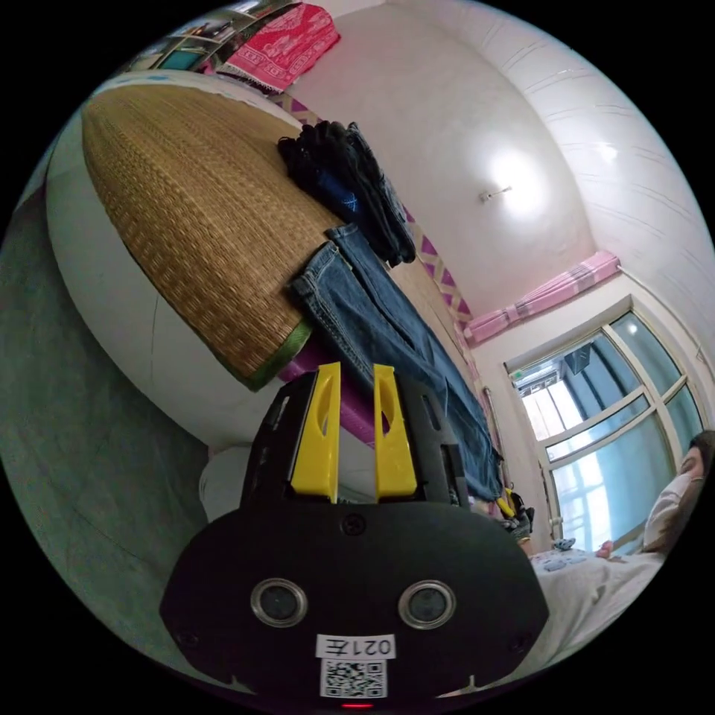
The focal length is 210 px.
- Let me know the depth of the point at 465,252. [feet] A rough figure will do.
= 6
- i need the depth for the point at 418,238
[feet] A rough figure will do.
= 6
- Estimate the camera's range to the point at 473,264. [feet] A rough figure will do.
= 6
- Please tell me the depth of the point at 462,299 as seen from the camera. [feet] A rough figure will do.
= 7
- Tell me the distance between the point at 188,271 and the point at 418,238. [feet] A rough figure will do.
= 7
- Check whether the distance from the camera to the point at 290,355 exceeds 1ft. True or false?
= false
